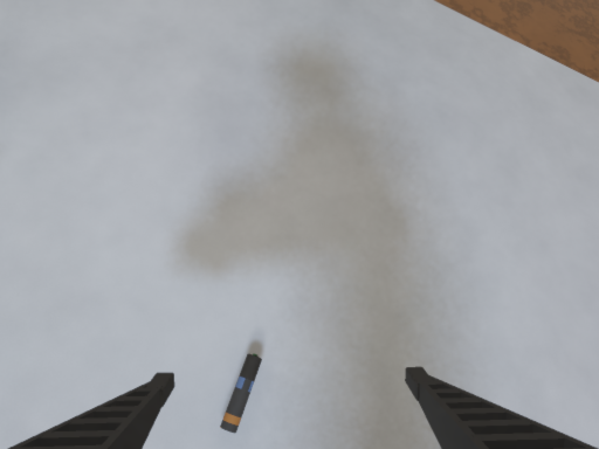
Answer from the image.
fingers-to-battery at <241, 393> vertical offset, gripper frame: down: 4.0 cm
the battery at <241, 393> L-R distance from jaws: left: 3.0 cm
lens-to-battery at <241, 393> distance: 20.9 cm
